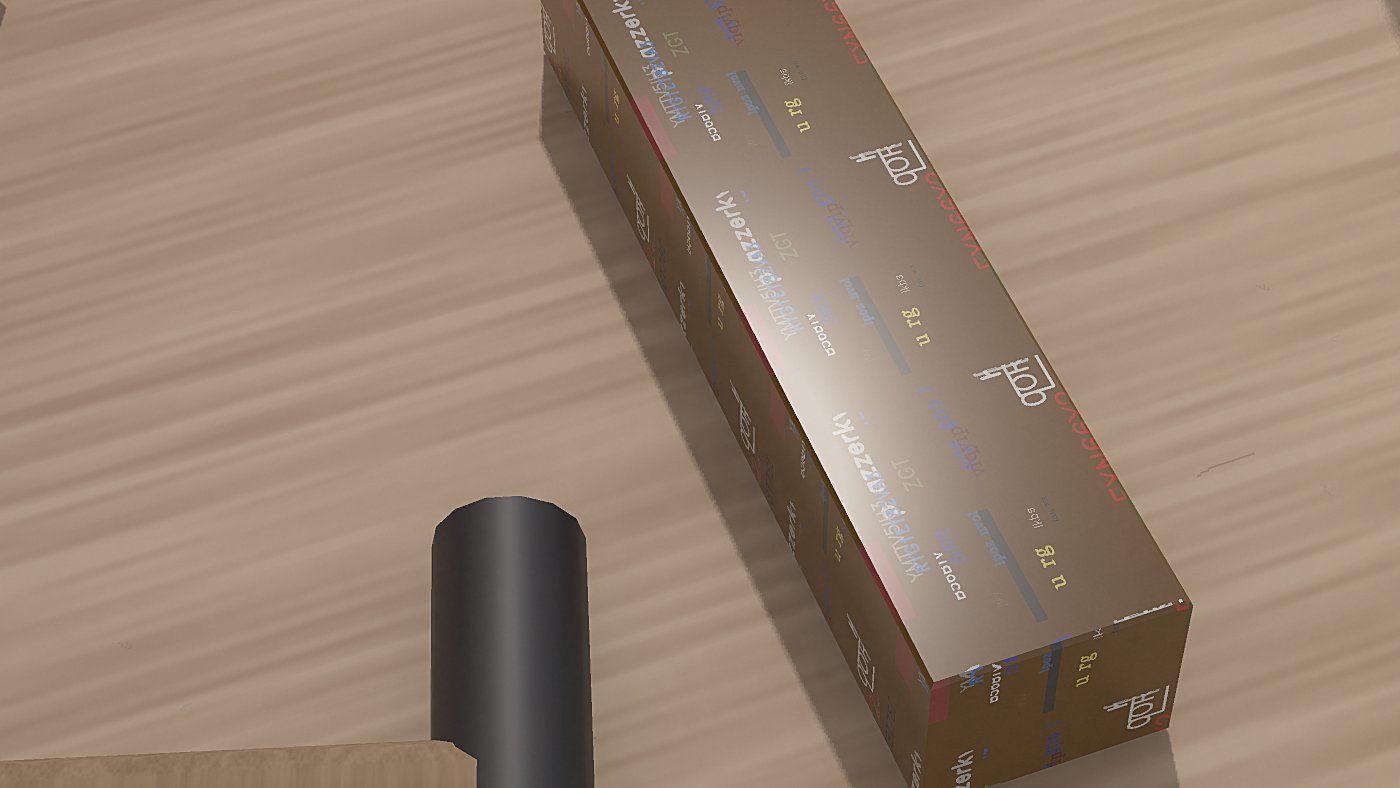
**Of the surface at (888, 462) and the surface at (413, 50), which is a longer way from the camera? Answer in a sentence.**
The more distant is the surface at (413, 50).

**I want the one farther from the camera, the surface at (485, 676) or the surface at (635, 210). Tell me briefly.**
The surface at (635, 210).

**Need depth of the surface at (51, 616) from the camera. (Unit: inches) A rough figure will do. Answer in a sentence.**
The depth is 21 in.

**Could you estimate how far the surface at (374, 780) is from the camera (inches)? A rough figure will do. Tell me briefly.**
Approximately 19 in.

